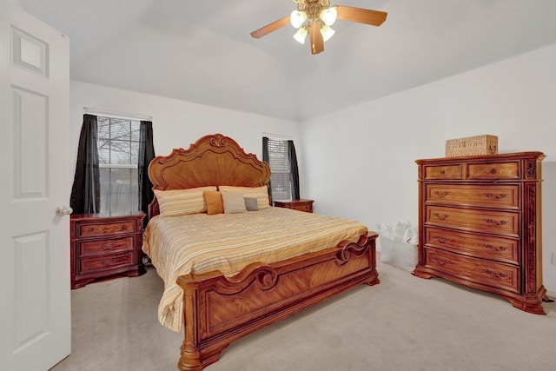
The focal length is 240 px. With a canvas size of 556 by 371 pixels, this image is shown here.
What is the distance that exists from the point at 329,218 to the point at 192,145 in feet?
7.97

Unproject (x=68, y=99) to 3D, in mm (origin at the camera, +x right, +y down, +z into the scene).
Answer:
(-1408, -577, 1590)

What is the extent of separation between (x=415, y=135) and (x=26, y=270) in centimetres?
412

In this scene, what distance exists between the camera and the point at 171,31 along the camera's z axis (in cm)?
277

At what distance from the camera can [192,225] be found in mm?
2486

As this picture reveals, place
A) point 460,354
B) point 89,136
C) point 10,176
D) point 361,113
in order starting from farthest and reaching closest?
point 361,113
point 89,136
point 460,354
point 10,176

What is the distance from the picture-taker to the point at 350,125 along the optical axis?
13.9 ft

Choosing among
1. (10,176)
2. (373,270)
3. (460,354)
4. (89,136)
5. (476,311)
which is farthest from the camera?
(89,136)

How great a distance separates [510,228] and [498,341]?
1060 millimetres

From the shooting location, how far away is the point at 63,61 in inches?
60.8

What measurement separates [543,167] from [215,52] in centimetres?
395

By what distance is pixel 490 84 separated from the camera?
2721 millimetres

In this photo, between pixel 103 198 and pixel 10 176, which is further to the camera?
pixel 103 198

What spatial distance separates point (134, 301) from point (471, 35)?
14.4 feet

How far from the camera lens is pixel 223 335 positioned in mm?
1588

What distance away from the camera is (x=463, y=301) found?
2232mm

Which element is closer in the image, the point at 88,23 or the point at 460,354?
the point at 460,354

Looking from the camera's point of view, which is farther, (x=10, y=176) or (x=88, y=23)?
(x=88, y=23)

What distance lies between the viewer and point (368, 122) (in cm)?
395

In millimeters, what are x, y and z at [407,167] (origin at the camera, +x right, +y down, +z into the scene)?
(1889, -267, 3469)

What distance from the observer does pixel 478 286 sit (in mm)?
2352

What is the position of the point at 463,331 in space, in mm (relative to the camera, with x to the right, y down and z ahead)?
(1406, 1107, 1797)

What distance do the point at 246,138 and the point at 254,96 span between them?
77cm
